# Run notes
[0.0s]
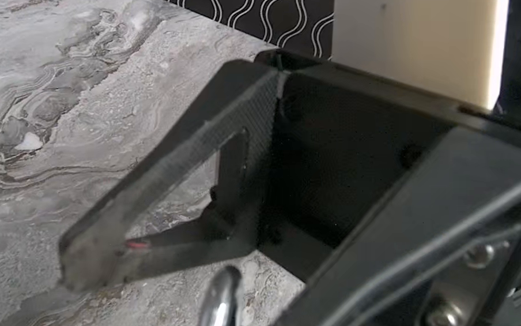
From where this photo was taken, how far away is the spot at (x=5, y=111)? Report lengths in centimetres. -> 34.3
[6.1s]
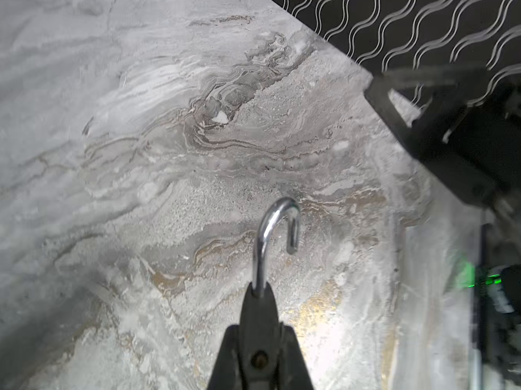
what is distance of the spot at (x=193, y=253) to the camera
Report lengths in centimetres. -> 25.5
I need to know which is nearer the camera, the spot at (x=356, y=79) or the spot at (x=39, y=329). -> spot at (x=39, y=329)
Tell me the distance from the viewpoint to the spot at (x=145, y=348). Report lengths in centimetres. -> 21.2
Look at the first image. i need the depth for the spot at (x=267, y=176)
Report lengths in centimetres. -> 13.6
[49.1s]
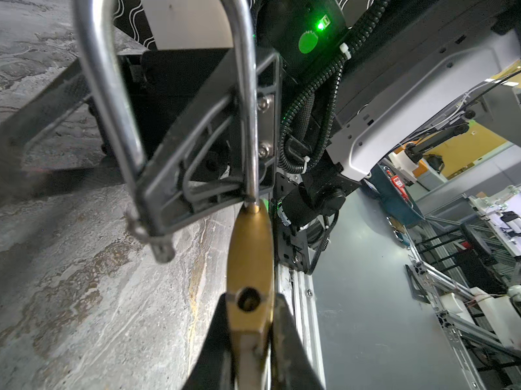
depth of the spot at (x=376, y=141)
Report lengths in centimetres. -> 27.2
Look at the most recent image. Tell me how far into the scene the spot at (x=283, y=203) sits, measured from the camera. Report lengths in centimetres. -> 40.1
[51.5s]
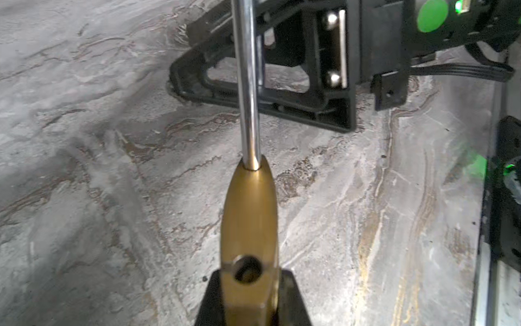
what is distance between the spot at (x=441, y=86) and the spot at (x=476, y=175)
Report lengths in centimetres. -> 12.8
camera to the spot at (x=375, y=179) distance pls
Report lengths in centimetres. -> 30.5
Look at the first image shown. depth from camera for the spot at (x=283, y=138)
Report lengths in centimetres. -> 13.1
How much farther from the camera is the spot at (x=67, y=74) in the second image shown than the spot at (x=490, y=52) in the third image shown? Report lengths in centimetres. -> 9.1
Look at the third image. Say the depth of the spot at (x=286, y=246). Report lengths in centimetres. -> 36.9
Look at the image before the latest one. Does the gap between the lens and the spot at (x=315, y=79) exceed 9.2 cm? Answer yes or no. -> Yes
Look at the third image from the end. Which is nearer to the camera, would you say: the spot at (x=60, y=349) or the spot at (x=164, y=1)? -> spot at (x=60, y=349)
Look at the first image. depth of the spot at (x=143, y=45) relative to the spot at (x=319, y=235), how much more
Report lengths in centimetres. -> 33.4
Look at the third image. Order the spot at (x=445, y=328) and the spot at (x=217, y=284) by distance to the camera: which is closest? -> spot at (x=217, y=284)
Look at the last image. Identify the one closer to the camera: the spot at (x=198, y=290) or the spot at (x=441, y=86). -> spot at (x=198, y=290)
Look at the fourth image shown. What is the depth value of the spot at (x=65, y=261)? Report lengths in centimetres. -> 22.2
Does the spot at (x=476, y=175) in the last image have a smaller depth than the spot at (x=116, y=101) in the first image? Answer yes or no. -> Yes
